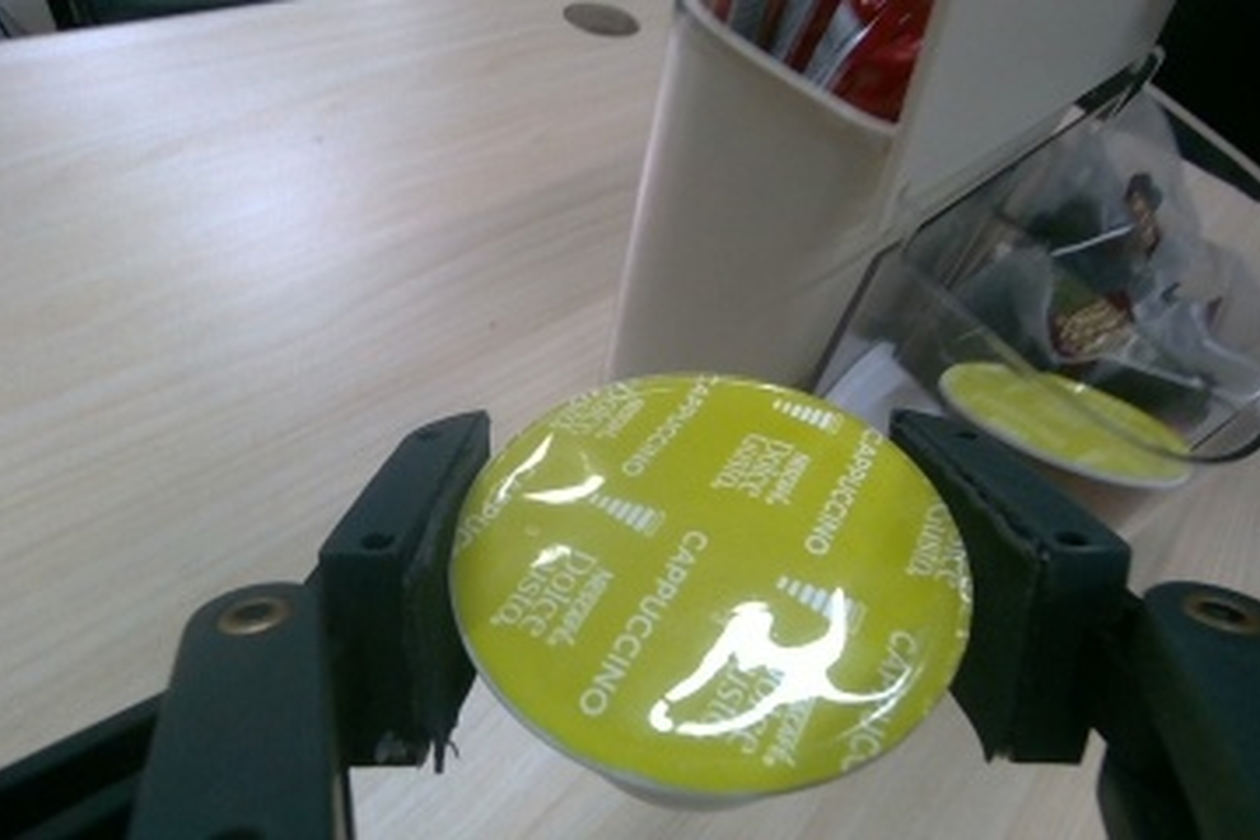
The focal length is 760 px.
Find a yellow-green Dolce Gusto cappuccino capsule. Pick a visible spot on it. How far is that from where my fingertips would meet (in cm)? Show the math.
Where the fingertips would meet: pixel (681, 470), depth ≈ 11.4 cm
Yellow-green Dolce Gusto cappuccino capsule: pixel (712, 586), depth ≈ 6.8 cm
Forward = object depth - fingertip depth = 6.8 - 11.4 = -4.6 cm
Right of the fingertips ≈ -0.1 cm
Down from the fingertips ≈ 0.7 cm
Straight-line distance = √(forward² + right² + down²) = √((-4.6)² + (-0.1)² + 0.7²) = 4.7 cm
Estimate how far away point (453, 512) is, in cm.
7.9
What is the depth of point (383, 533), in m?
0.069
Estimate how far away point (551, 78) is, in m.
0.423
